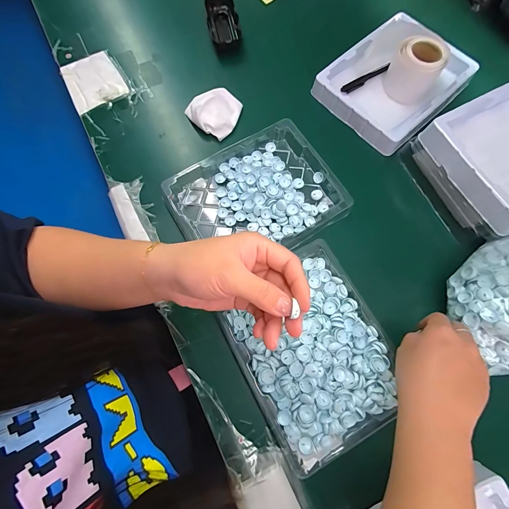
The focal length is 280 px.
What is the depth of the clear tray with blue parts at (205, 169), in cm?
40.3
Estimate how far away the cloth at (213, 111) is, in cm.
44.6
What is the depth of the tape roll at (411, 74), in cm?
43.9
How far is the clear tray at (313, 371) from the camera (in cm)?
34.3
